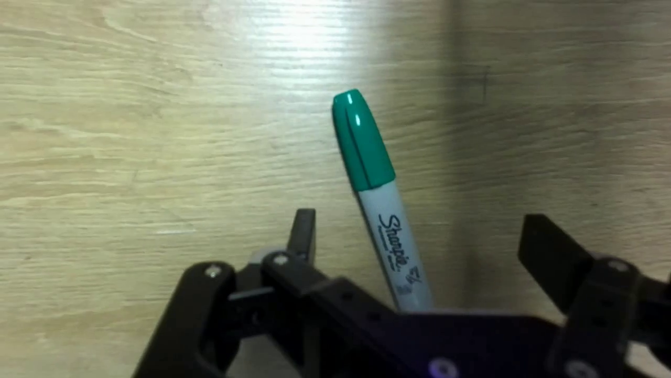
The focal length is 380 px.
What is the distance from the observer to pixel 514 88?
218 millimetres

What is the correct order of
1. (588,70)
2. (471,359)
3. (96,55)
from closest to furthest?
(471,359), (96,55), (588,70)

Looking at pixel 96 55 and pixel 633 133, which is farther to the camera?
pixel 633 133

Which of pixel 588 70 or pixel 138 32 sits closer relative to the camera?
pixel 138 32

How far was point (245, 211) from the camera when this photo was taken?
0.689 feet

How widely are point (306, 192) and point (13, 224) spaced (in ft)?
0.500

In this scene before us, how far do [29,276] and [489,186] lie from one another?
0.255 metres

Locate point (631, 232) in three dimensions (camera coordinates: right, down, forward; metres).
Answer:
(0.179, 0.026, 0.234)

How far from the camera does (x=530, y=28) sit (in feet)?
0.711

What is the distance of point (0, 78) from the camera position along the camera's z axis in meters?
0.193

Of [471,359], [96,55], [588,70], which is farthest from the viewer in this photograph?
[588,70]

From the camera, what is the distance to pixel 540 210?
227 millimetres

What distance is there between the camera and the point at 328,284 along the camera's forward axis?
3.80 inches

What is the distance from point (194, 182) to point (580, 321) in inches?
7.13

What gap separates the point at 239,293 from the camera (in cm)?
10.9

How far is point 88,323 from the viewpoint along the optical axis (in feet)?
0.680

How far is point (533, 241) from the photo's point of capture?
5.85 inches

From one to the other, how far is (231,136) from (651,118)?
0.807 ft

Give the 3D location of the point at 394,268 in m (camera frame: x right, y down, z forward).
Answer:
(0.031, 0.042, 0.210)

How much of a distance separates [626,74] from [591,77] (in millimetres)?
23

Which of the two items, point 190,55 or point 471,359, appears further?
point 190,55

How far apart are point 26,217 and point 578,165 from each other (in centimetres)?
30.6

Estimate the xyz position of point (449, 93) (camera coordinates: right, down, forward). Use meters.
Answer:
(0.062, -0.054, 0.215)
